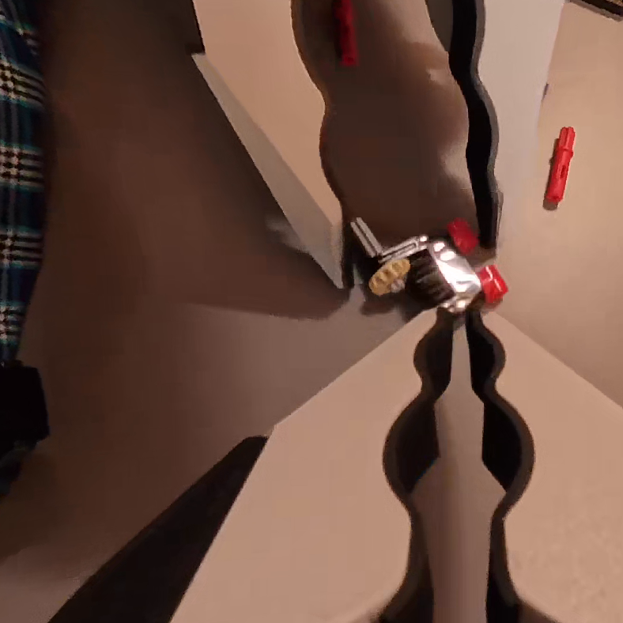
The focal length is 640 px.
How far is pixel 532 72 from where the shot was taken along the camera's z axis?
0.482 ft

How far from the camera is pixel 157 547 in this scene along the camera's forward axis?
0.081 metres

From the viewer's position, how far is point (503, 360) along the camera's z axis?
0.106 m

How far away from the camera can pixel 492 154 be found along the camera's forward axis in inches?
6.08

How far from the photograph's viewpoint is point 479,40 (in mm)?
143

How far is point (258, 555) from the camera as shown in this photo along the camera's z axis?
76 millimetres

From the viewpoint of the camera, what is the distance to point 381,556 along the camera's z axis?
7.3 cm

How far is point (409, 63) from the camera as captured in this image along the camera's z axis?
20.3 centimetres

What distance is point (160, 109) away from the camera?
20.5cm
